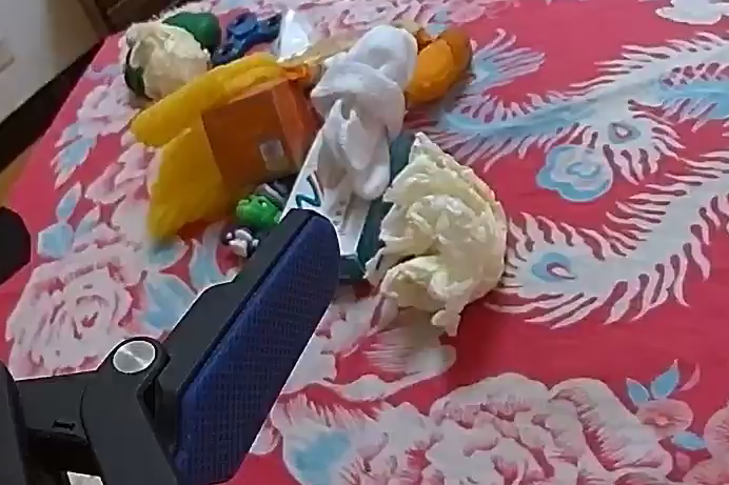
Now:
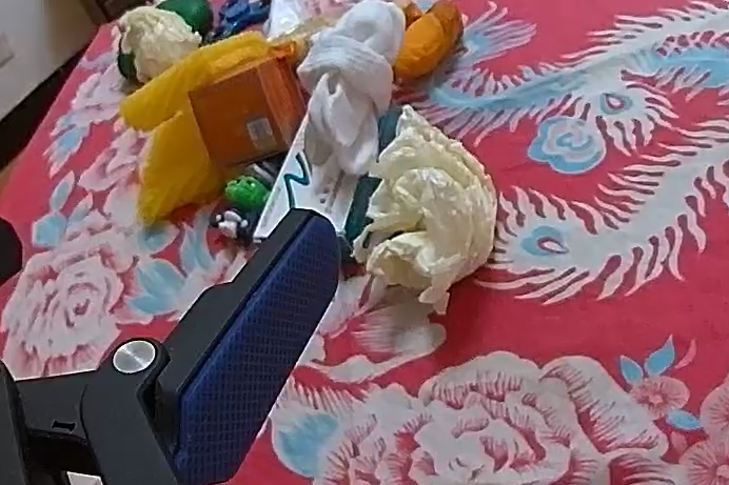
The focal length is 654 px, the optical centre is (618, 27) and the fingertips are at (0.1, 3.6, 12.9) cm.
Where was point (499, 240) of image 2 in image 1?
[509, 264]
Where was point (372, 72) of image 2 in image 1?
[386, 98]
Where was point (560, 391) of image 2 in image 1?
[569, 412]
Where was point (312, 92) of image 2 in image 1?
[326, 116]
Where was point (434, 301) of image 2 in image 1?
[445, 323]
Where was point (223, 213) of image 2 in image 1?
[234, 231]
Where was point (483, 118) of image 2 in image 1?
[492, 144]
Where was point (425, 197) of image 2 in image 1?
[440, 224]
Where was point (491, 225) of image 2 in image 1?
[501, 250]
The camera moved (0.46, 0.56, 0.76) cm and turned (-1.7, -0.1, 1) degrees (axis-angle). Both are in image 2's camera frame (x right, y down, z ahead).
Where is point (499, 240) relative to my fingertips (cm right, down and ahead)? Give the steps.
Same point in image 1: (509, 264)
Lens distortion: large, but it mostly cancels out here
Corrected for the turn = (509, 264) rotated by (1.7, 0.1, -1) degrees = (515, 244)
Shift in x = 515 - 499 = 16 px
Pixels from centre = 515 - 618 = -103 px
Depth = (focal length * move right - pixels from centre * move ahead) / shift = (654 * 0.46 - (-103) * 0.76) / 16 = (300.84 - (-78.28)) / 16 = 379.12 / 16 = 23.7 cm
Right of the camera ~ -4.5 cm
Down from the camera ~ 8.1 cm
Offset = (right, down, depth) - fingertips = (-4.5, 8.1, 23.7) - (0.1, 3.6, 12.9) = (-4.6, 4.5, 10.8) cm
Is that point where the fingertips would close? no
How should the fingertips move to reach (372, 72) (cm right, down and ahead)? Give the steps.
Same point in image 1: (386, 98)
Lens distortion: small
Corrected for the turn = (386, 98) rotated by (1.7, 0.1, -1) degrees = (389, 82)
Shift in x = 389 - 372 = 17 px
Pixels from centre = 389 - 618 = -229 px
Depth = (focal length * move right - pixels from centre * move ahead) / shift = (654 * 0.46 - (-229) * 0.76) / 17 = (300.84 - (-174.04)) / 17 = 474.88 / 17 = 27.9 cm
Right of the camera ~ -11.1 cm
Down from the camera ~ 2.0 cm
Offset = (right, down, depth) - fingertips = (-11.1, 2.0, 27.9) - (0.1, 3.6, 12.9) = (-11.2, -1.6, 15.0) cm
Is that point where the fingertips would close? no
